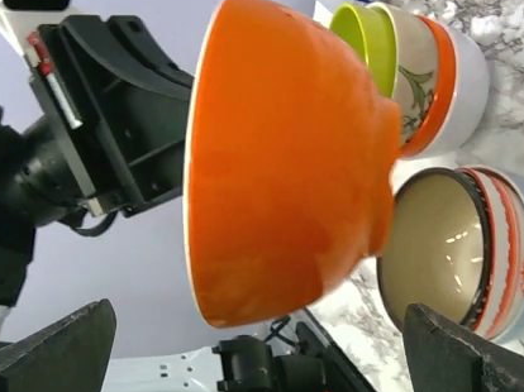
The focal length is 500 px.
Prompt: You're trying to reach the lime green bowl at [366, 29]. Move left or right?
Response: Right

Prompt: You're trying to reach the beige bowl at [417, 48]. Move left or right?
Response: Right

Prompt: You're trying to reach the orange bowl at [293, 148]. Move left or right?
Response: Right

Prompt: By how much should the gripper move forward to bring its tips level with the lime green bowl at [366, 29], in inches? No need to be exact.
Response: 10 inches

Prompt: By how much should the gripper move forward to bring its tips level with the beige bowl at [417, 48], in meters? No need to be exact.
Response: 0.24 meters

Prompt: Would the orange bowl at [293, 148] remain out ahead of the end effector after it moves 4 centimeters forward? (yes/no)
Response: No

